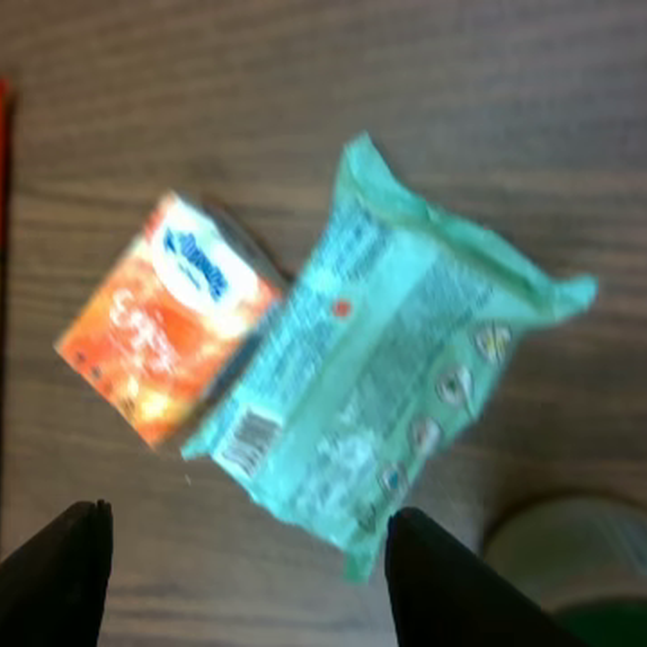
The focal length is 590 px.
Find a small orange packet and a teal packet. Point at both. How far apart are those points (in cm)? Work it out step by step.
Small orange packet: pixel (187, 295), depth ≈ 19.0 cm
Teal packet: pixel (419, 297), depth ≈ 17.0 cm
Offset across the image ≈ 7.0 cm
Depth offset = 19.0 − 17.0 = 2.0 cm
Distance = √(offset across the image² + depth offset²) = √(7.0² + 2.0²) = 7.3 cm
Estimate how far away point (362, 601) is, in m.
0.215
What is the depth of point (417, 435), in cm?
17.6
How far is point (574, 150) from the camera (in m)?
0.175
